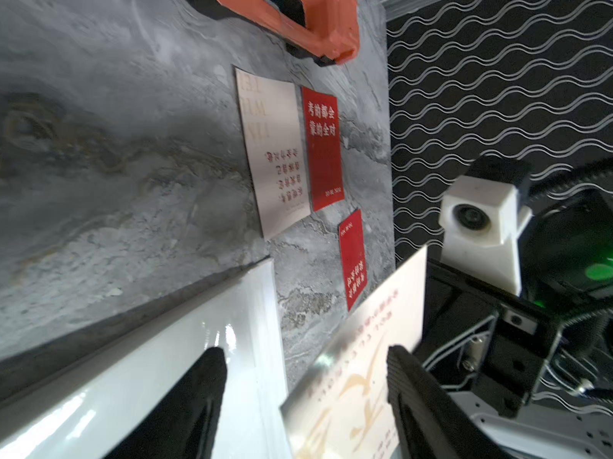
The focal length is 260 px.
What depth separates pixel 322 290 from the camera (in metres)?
0.352

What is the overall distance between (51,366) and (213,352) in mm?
97

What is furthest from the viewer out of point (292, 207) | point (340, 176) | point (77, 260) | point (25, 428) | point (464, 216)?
point (340, 176)

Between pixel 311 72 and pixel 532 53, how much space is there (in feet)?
1.749

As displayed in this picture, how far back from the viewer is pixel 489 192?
0.142 m

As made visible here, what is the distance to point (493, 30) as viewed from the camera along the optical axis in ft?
1.781

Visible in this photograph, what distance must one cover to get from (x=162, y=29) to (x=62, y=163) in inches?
4.00

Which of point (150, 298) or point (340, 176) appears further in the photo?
point (340, 176)

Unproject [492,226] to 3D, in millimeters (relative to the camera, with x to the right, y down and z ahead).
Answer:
(105, -2, 144)

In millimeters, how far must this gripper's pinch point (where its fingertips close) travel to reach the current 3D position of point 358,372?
26

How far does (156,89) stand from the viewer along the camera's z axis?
160mm

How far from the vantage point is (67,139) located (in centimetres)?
12.5

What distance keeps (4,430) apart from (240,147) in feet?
0.626

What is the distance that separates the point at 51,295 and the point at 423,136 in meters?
0.714

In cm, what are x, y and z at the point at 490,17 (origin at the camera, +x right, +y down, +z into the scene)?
(40.6, -44.0, 54.2)

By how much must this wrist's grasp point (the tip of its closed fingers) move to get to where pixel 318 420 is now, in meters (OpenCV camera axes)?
(0.003, 0.018, -0.002)

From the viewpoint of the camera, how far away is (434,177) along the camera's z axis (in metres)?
0.648

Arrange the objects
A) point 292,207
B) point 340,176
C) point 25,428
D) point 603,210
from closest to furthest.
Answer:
point 25,428 < point 603,210 < point 292,207 < point 340,176

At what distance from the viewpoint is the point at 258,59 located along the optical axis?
9.30 inches

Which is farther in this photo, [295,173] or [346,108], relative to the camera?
[346,108]

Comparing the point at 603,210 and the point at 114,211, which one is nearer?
the point at 114,211

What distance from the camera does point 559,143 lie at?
520 millimetres

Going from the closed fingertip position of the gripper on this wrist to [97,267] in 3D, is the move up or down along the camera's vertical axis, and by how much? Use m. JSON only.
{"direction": "up", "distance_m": 0.027}

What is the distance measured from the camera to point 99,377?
0.404 feet

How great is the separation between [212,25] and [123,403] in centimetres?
23.8

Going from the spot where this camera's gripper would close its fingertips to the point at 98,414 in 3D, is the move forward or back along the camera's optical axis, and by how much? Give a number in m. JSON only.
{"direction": "forward", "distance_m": 0.026}

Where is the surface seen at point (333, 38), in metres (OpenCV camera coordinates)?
(0.027, -0.181, 0.252)
